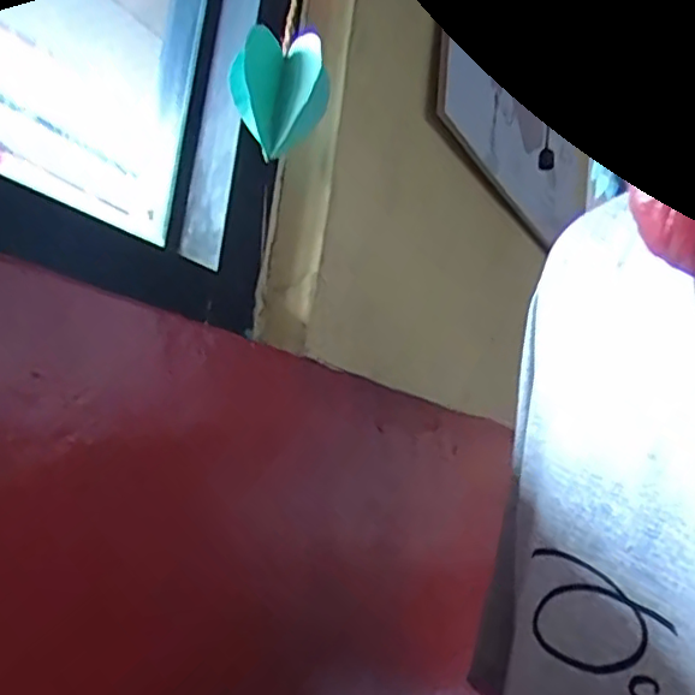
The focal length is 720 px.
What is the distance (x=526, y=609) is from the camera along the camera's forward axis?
0.827 feet

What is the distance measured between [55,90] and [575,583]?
36.0 cm

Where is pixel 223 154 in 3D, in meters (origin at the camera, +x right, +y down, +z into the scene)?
(-0.068, -0.106, 0.396)

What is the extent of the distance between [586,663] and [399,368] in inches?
11.28

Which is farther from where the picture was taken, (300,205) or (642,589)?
(300,205)

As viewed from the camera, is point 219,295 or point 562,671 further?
point 219,295

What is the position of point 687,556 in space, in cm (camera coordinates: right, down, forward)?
(9.1, 5.6, 19.3)

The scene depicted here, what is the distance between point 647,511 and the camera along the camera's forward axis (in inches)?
8.22

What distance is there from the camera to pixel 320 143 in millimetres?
420

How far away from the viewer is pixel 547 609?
0.240 meters

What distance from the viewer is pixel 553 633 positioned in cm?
23.5

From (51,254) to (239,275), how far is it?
0.108 meters

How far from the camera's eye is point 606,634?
0.707 feet

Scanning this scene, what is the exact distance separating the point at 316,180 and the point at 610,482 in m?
0.255

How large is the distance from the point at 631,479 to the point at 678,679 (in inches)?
2.20

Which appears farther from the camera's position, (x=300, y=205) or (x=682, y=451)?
(x=300, y=205)

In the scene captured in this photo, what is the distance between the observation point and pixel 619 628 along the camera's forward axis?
0.211 meters

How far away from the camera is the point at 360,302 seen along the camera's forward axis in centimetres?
44.1

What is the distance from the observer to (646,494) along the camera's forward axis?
8.31 inches

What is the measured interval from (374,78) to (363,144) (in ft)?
0.150

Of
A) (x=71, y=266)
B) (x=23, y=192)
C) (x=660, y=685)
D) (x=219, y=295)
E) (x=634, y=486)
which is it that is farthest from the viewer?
(x=219, y=295)

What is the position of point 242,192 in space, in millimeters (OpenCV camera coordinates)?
(-58, -85, 397)

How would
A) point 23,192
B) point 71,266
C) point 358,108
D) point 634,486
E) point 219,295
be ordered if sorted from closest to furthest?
1. point 634,486
2. point 23,192
3. point 71,266
4. point 219,295
5. point 358,108
